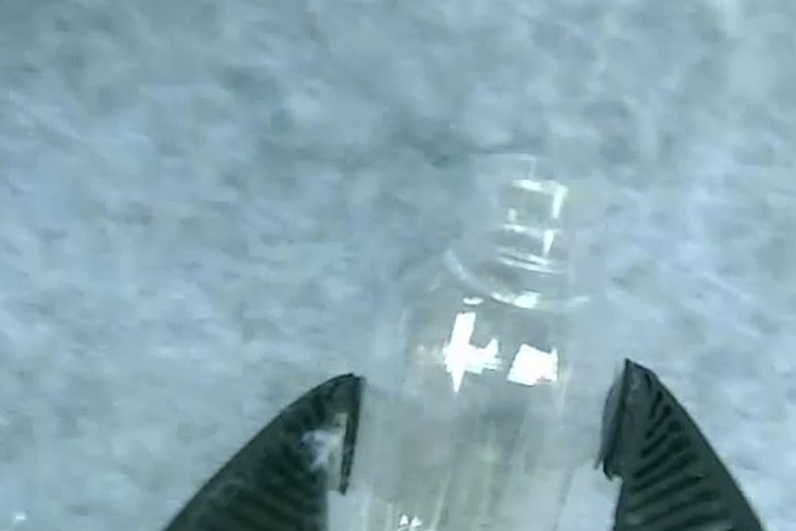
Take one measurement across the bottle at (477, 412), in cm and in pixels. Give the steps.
Actual span ~ 3.8 cm
Opposite edges: (395, 385), (586, 448)
Apparent span = sqrt((586 - 395)**2 + (448 - 385)**2) = 201 px
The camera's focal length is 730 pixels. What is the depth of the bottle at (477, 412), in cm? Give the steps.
Distance = focal length * actual span / apparent span = 730 * 3.8 / 201 = 13.8 cm
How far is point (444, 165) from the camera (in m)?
0.12
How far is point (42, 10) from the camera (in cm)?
11.5
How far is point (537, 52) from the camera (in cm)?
11.6
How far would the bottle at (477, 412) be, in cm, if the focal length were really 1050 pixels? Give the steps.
Distance = focal length * actual span / apparent span = 1050 * 3.8 / 201 = 19.9 cm
